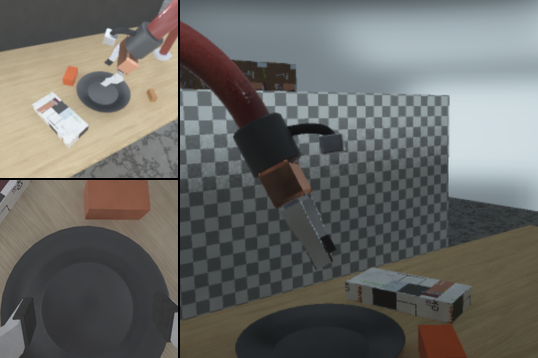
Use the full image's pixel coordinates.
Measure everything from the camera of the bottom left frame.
<question>Distance and direction, both horizontal and vertical, from the gripper's aim to the block at <116, 199> (centimeters)? Leave out the unit. Positive means right and down.</question>
<answer>4.0, -7.6</answer>
<question>Looking at this frame, how far are the fingertips from the plate at <88, 295> (centimeters)? Leave out the unit.</question>
<answer>11.5</answer>
<question>How far is the block at <116, 199> from me, looking through this camera (centimeters)? Leave out the unit.</question>
<answer>23.9</answer>
